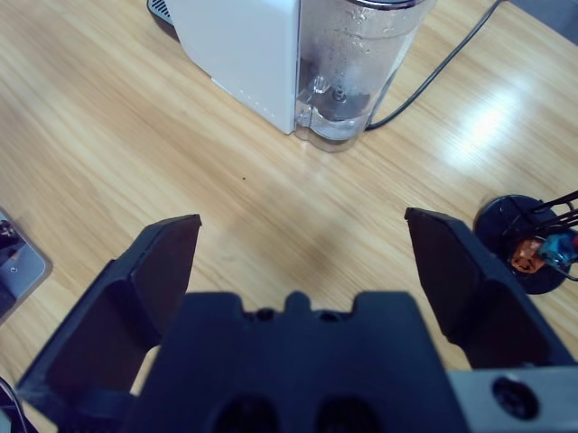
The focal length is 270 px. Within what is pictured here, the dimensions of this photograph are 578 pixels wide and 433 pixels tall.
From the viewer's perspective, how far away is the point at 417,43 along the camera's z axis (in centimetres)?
36.5

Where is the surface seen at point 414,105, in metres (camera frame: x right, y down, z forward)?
(0.149, -0.156, 0.338)

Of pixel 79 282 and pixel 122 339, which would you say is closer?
pixel 122 339

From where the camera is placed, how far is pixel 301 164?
30.9cm

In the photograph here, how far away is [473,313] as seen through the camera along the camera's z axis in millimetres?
78

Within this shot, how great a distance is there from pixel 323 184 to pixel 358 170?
0.145 feet

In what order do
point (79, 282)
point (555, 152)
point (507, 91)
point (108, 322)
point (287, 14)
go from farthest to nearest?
point (507, 91) > point (555, 152) > point (79, 282) > point (287, 14) > point (108, 322)

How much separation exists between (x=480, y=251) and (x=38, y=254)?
36.2 centimetres

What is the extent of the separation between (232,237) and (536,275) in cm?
31.9

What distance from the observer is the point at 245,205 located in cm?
29.3

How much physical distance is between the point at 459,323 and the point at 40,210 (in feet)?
1.255

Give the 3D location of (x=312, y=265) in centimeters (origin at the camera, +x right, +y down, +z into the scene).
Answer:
(1.7, 3.7, 27.9)

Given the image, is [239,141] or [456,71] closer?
[239,141]

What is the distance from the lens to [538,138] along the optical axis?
1.093ft

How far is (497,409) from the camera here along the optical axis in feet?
0.137

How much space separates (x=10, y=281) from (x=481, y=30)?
65.8 centimetres

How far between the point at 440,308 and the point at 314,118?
0.233 metres

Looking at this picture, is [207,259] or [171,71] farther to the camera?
[171,71]

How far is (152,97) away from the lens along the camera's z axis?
0.324m

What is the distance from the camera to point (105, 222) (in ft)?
0.920

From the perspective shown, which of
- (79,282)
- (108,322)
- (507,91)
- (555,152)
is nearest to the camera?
(108,322)

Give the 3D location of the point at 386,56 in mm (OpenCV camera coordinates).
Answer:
(65, -127, 195)

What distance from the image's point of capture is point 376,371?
4.4cm
